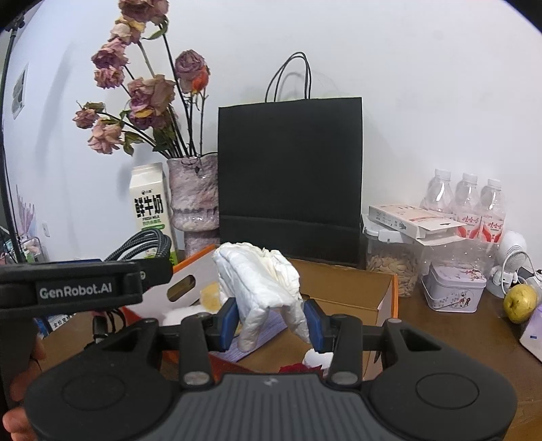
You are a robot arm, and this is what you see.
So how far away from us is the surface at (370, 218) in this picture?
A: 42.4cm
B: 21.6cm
A
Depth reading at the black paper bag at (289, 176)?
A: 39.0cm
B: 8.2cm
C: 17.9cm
A
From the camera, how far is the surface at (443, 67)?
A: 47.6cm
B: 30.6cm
B
